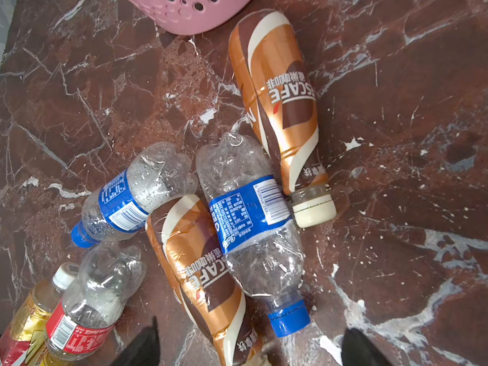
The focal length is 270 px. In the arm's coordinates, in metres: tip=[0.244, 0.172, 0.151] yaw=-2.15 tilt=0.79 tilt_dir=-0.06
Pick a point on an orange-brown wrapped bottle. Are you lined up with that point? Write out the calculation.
Orange-brown wrapped bottle: pixel (202, 277)
Where the gripper would land if lowered straight down: (320, 286)
Gap right in the image ≈ -0.080 m
Gap up in the image ≈ 0.009 m
Image right, in the arm's axes = (cos(yaw), sin(yaw)) = (cos(-2.15), sin(-2.15)) = (-0.547, -0.837)
Image up, in the arm's axes = (-sin(yaw), cos(yaw)) = (0.837, -0.547)
Move = gap right × image right + gap up × image up = -0.080 × (-0.547, -0.837) + 0.009 × (0.837, -0.547) = (0.051, 0.062) m
Goal = tip + move = (0.244, 0.172) + (0.051, 0.062) = (0.295, 0.234) m
Length of the move = √(0.051² + 0.062²) = 0.080 m
Lined up (within 0.02 m)? 0.080 ≥ 0.02, so no
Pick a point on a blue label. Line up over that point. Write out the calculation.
Blue label: pixel (248, 212)
Where the gripper would land if lowered straight down: (320, 286)
Gap right in the image ≈ -0.044 m
Gap up in the image ≈ 0.055 m
Image right, in the arm's axes = (cos(yaw), sin(yaw)) = (cos(-2.15), sin(-2.15)) = (-0.547, -0.837)
Image up, in the arm's axes = (-sin(yaw), cos(yaw)) = (0.837, -0.547)
Move = gap right × image right + gap up × image up = -0.044 × (-0.547, -0.837) + 0.055 × (0.837, -0.547) = (0.070, 0.007) m
Goal = tip + move = (0.244, 0.172) + (0.070, 0.007) = (0.314, 0.179) m
Length of the move = √(0.070² + 0.007²) = 0.070 m
Lined up already (within 0.02 m)? 0.070 ≥ 0.02, so no
